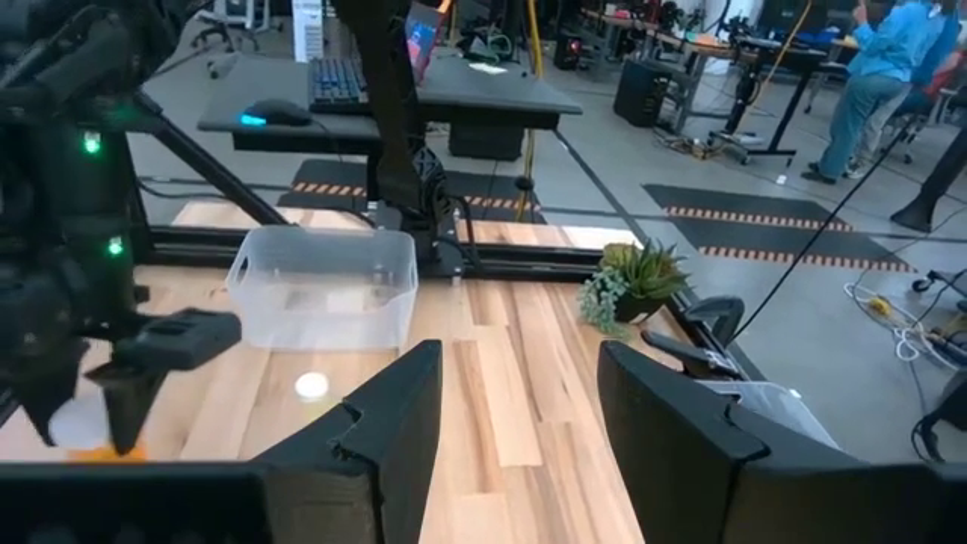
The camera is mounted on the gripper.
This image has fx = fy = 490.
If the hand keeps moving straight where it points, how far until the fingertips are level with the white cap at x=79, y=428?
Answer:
155 mm.
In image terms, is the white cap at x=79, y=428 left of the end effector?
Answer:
Yes.
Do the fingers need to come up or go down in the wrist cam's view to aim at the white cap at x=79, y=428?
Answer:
Down.
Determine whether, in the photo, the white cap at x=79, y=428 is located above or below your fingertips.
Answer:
Below.
